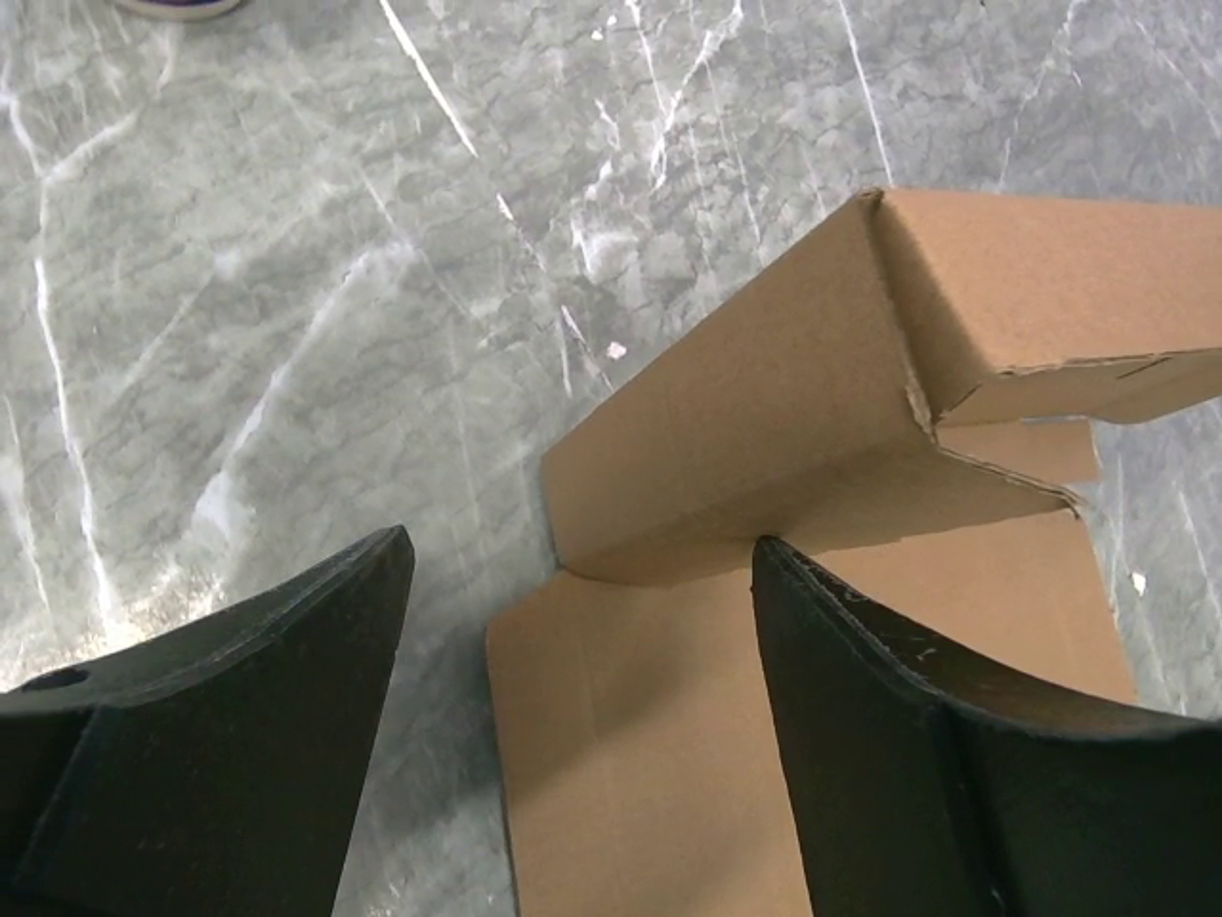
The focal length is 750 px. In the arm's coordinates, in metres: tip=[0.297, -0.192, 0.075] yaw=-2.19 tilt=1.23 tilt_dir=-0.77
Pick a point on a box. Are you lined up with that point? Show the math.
Box: pixel (875, 409)
Where the gripper would land if lowered vertically: (500, 594)
Gap right in the picture ≈ 0.016 m
Gap up in the picture ≈ 0.007 m
Picture right, in the arm's axes = (cos(yaw), sin(yaw)) = (cos(-2.19), sin(-2.19)) = (-0.580, -0.814)
Picture up, in the arm's axes = (-sin(yaw), cos(yaw)) = (0.814, -0.580)
Move = gap right × picture right + gap up × picture up = 0.016 × (-0.580, -0.814) + 0.007 × (0.814, -0.580) = (-0.004, -0.017) m
Goal = tip + move = (0.297, -0.192) + (-0.004, -0.017) = (0.293, -0.209) m
Distance to move = √((-0.004)² + (-0.017)²) = 0.017 m
Lined up (within 0.02 m)? 0.017 < 0.02, so yes
